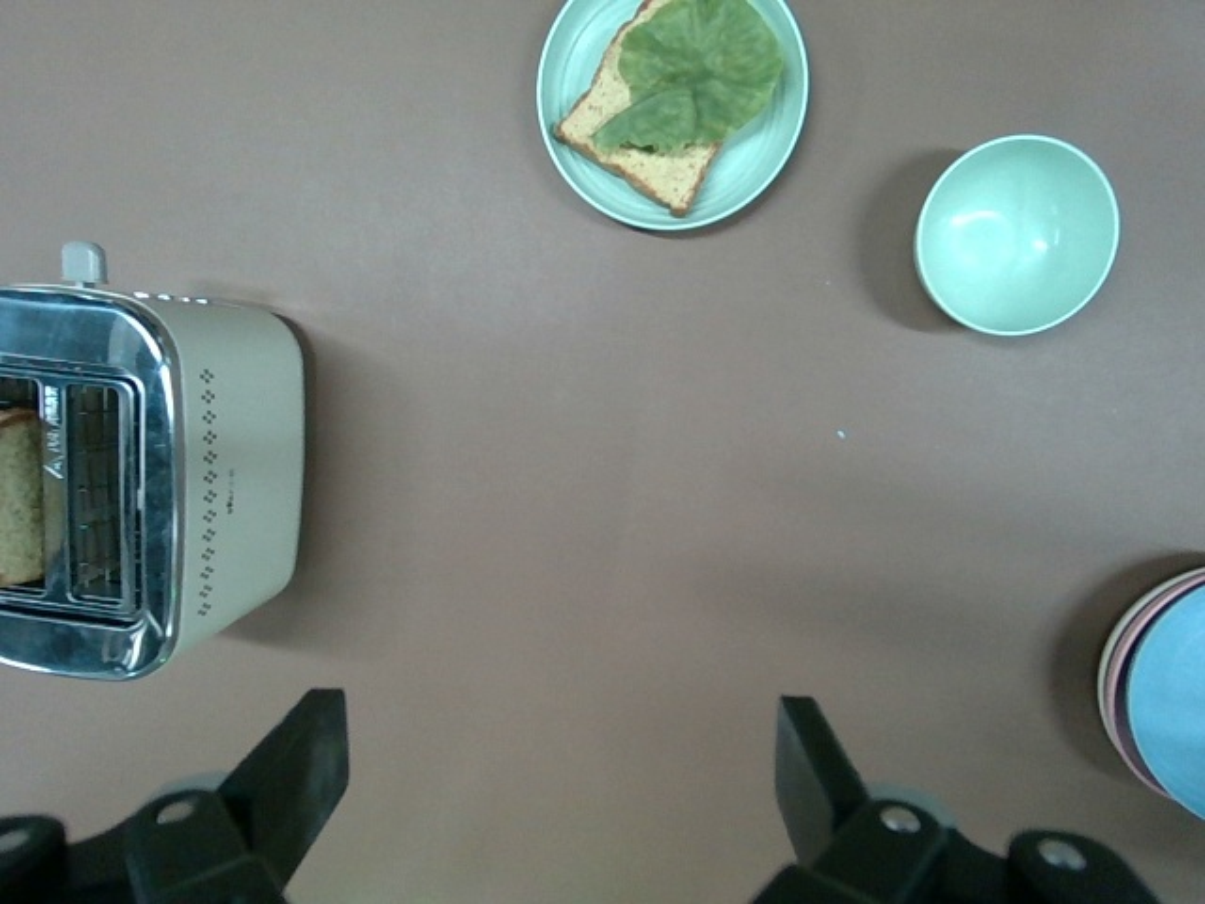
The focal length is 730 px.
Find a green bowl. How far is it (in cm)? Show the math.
Pixel: (1019, 226)
Endpoints: (1017, 136), (1017, 334)
Apparent size = 334 - 136 = 198 px
Physical size ≈ 13.5 cm
Depth = focal length · physical size / apparent size = 730 · 13.5 / 198 = 49.8 cm
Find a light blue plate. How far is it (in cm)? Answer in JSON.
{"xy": [755, 155], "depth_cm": 54.4}
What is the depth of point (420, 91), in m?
0.568
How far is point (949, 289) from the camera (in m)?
0.539
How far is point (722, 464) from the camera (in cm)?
59.2
